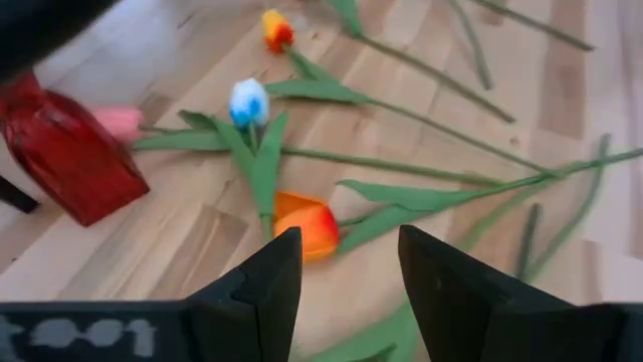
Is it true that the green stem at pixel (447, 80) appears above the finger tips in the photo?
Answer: Yes.
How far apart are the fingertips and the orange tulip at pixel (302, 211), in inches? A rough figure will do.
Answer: roughly 4 in
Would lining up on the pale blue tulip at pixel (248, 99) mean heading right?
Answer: no
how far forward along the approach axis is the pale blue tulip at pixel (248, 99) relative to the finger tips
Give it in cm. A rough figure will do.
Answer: Close to 17 cm.
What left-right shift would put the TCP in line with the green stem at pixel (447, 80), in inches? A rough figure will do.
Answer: Something like 4 in right.
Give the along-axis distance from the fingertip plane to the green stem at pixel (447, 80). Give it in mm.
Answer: 243 mm in the pointing direction.
